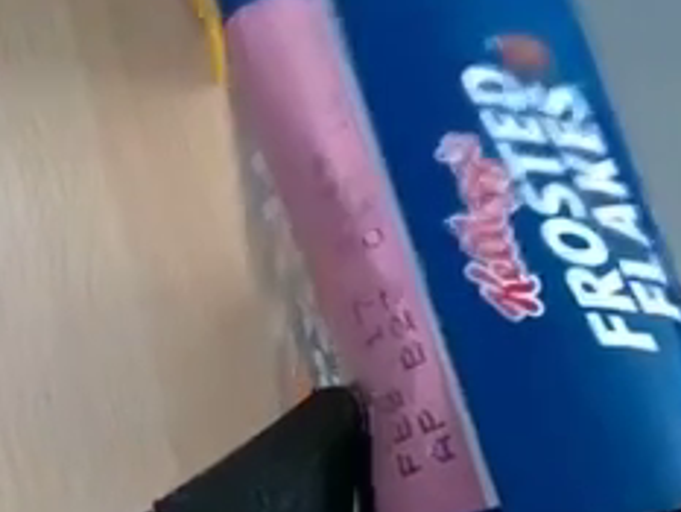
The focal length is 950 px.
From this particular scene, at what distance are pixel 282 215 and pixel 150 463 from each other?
4.65 inches

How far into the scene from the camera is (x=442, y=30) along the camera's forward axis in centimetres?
9.2

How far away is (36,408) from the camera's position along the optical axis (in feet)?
0.669

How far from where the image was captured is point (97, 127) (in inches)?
8.85

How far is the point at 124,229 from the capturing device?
217 mm

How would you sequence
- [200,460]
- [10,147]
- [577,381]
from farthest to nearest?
1. [10,147]
2. [200,460]
3. [577,381]

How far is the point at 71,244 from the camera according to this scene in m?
0.215

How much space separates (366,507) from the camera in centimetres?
8.8

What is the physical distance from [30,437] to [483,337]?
145 millimetres

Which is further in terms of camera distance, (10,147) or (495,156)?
(10,147)

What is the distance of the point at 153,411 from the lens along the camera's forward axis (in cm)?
20.4

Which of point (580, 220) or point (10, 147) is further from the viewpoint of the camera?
point (10, 147)

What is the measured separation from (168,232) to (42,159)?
0.033 metres

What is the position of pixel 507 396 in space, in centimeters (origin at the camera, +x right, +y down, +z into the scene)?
(1.4, 1.2, 8.0)

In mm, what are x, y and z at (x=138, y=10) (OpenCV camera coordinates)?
(-48, -59, 235)

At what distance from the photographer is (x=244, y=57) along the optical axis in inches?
3.83

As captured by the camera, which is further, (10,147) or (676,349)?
(10,147)

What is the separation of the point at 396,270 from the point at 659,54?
1410mm

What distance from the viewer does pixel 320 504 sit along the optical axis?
0.284 ft

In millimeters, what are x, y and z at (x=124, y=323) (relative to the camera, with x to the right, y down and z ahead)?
(-46, 14, 210)

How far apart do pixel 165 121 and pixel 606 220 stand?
0.156 meters

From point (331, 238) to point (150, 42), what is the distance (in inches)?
6.20

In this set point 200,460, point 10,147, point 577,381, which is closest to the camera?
point 577,381
